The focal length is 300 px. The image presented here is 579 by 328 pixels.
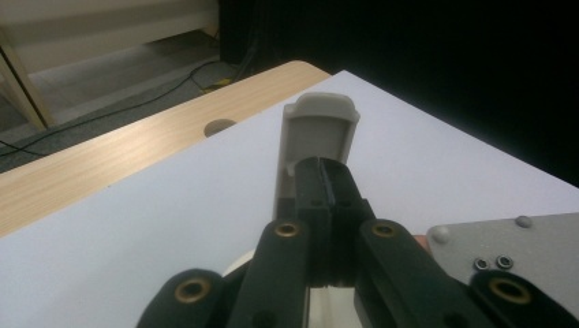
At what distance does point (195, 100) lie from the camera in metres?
0.440

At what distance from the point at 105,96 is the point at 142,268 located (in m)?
1.485

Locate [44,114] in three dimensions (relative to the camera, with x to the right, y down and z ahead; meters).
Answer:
(-1.012, -0.205, 1.216)

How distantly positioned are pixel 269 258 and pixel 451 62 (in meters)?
0.754

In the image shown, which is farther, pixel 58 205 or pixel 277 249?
pixel 58 205

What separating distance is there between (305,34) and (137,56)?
118.1 centimetres

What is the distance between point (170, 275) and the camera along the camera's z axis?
23.6cm

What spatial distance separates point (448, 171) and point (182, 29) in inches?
60.64

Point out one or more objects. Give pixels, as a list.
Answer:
- lid (318,126)

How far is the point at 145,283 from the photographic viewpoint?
0.749 ft

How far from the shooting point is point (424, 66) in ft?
2.374

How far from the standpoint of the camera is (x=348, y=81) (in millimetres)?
497

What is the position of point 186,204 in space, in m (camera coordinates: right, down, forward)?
(-0.098, 0.039, 0.284)

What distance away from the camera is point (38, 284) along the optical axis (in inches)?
8.60

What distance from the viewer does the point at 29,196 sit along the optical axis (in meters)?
0.294

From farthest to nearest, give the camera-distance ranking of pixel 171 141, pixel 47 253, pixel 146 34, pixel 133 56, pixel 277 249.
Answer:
pixel 133 56 > pixel 146 34 > pixel 171 141 > pixel 47 253 > pixel 277 249

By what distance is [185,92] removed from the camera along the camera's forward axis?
5.048 feet

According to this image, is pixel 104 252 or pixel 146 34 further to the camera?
pixel 146 34
